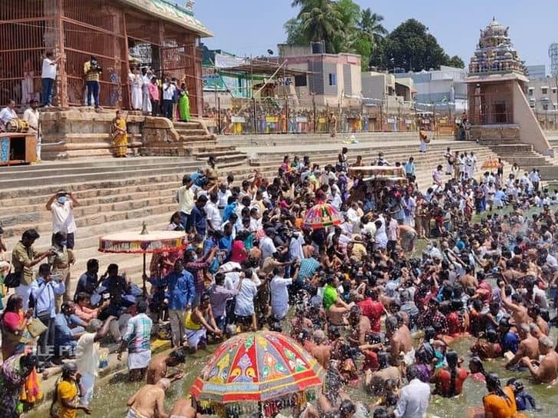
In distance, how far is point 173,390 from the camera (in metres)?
8.22

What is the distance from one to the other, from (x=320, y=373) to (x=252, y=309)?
4380 mm

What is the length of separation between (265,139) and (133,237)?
62.8ft

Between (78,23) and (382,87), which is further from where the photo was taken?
(382,87)

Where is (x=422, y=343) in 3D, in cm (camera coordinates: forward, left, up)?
(839, -172, -161)

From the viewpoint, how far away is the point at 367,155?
84.6 feet

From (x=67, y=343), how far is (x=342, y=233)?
6738 millimetres

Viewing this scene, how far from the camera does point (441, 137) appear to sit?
42.1 meters

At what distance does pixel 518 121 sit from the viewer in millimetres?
35659

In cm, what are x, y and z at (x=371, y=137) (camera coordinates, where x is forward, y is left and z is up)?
(3460, -457, 356)

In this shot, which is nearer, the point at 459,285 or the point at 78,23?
the point at 459,285

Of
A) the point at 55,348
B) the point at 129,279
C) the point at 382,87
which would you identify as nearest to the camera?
the point at 55,348

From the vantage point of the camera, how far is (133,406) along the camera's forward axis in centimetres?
639

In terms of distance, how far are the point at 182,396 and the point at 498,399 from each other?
11.6 ft

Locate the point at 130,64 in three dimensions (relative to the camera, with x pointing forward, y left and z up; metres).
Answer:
(20.91, 4.43, 4.33)

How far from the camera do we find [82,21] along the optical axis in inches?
688

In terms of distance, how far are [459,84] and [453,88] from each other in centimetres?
166

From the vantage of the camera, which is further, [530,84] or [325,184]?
[530,84]

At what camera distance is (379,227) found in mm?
14513

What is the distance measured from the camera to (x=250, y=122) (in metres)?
29.8

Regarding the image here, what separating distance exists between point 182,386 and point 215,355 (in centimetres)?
312

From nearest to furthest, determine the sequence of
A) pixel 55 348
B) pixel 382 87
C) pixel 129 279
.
1. pixel 55 348
2. pixel 129 279
3. pixel 382 87

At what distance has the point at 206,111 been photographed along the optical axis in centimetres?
2684
